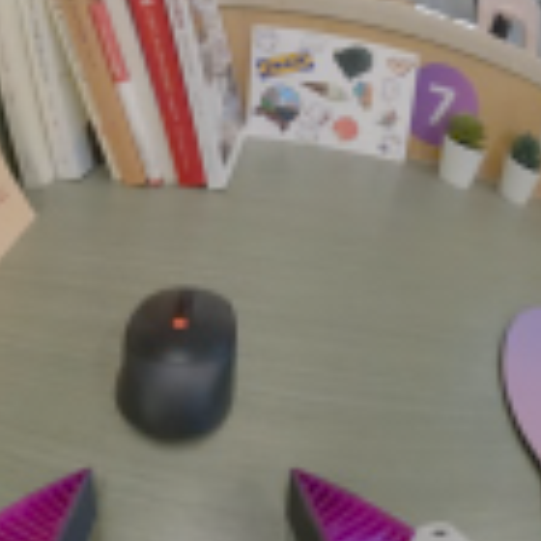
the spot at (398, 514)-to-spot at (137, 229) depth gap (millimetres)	161
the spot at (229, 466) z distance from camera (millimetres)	205
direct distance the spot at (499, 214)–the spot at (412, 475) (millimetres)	389
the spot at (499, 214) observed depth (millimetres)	479
